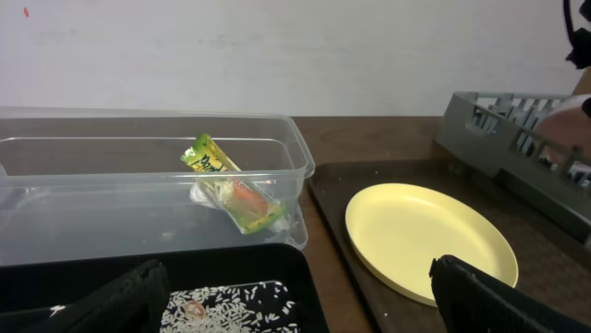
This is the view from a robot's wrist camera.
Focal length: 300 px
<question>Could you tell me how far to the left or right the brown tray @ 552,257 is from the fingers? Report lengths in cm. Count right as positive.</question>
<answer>30.2</answer>
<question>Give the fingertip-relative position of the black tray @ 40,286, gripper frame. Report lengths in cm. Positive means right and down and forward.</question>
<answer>-19.7, 11.0, 9.3</answer>
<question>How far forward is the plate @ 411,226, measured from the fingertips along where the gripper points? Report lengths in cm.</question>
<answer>22.8</answer>
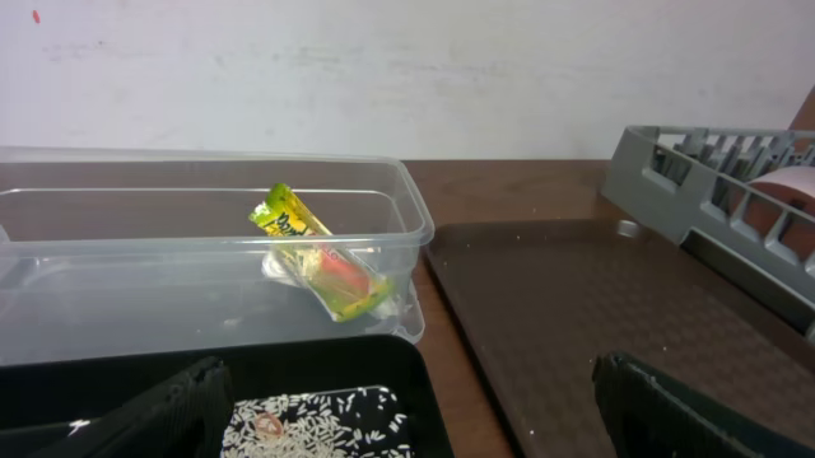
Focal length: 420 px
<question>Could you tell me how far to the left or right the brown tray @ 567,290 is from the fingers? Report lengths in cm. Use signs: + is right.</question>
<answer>15.1</answer>
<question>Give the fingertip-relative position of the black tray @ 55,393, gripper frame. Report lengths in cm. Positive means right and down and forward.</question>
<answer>-19.7, 11.0, 9.3</answer>
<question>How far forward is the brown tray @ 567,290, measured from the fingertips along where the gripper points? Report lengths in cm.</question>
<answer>26.1</answer>
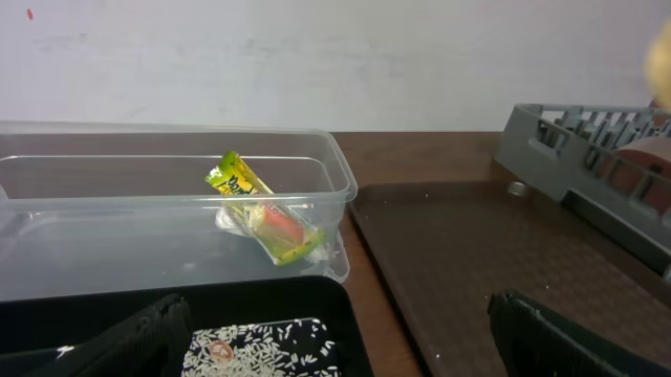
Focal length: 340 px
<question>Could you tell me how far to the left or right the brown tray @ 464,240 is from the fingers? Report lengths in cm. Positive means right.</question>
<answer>14.8</answer>
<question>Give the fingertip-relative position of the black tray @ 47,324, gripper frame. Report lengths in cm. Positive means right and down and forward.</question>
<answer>-19.6, 11.1, 9.4</answer>
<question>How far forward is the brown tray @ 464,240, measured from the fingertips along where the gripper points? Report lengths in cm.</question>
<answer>25.9</answer>
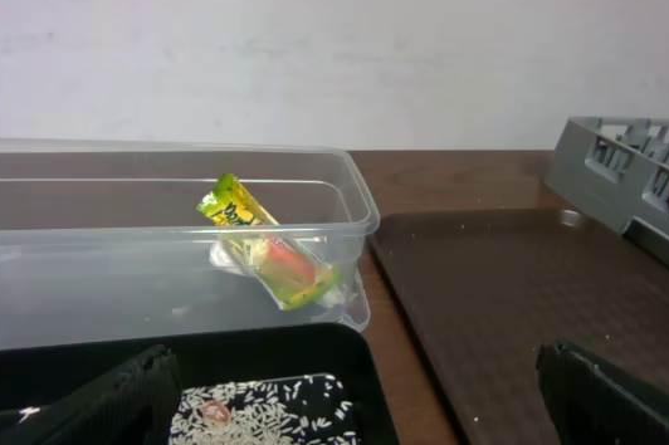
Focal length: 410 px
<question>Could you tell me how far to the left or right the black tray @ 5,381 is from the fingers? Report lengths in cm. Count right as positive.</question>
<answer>-19.7</answer>
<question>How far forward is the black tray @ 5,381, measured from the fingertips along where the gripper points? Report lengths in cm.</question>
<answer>9.3</answer>
